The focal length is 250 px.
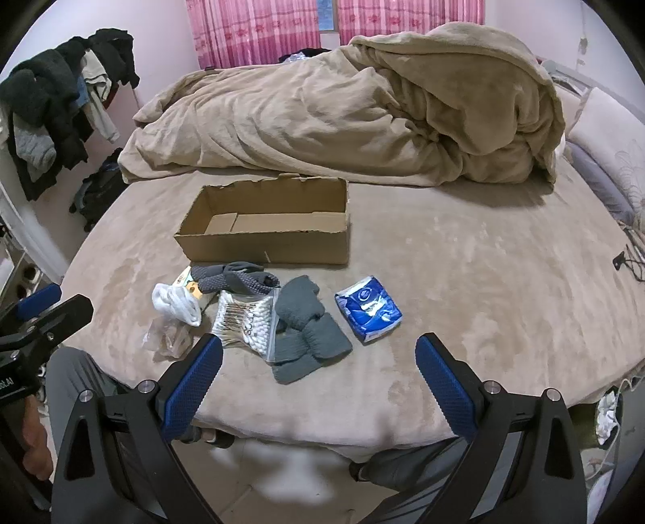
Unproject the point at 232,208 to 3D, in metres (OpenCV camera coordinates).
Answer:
(-0.155, -0.100, 0.423)

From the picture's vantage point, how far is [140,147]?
0.550 metres

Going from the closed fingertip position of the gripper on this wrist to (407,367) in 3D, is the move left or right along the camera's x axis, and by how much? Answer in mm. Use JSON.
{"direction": "right", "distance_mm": 102}

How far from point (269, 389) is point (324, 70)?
0.719 m

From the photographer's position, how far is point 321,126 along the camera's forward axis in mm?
419

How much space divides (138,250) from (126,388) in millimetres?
271

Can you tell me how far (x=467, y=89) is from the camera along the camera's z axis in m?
0.277

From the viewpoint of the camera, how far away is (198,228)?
0.387 m

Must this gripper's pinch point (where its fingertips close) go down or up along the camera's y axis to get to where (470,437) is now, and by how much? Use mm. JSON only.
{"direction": "down", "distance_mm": 20}

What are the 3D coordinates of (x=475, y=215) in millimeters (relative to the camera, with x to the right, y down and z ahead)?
(305, -96, 409)

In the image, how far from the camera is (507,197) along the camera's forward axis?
1.470ft

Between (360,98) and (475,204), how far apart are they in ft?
1.010

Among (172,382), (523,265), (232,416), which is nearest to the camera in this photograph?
(172,382)

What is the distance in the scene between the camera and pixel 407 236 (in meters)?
0.383

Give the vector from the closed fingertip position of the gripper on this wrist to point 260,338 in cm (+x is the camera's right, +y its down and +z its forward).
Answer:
(-6.8, 4.9, 14.1)

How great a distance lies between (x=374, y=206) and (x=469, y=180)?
0.278 m

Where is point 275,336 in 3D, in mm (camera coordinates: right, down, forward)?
(-50, 82, 271)

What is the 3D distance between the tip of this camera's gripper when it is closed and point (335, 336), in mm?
146

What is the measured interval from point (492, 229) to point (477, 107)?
8.93 inches

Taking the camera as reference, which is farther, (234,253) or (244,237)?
(234,253)

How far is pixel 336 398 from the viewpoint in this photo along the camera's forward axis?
249 millimetres

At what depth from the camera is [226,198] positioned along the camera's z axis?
0.409 metres

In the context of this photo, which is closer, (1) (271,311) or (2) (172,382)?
(2) (172,382)

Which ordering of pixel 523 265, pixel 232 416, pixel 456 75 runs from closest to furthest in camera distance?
pixel 232 416, pixel 456 75, pixel 523 265

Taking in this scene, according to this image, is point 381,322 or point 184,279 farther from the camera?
point 184,279

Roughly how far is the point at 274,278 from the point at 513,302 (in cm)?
35.4

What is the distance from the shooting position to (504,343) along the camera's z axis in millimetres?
256
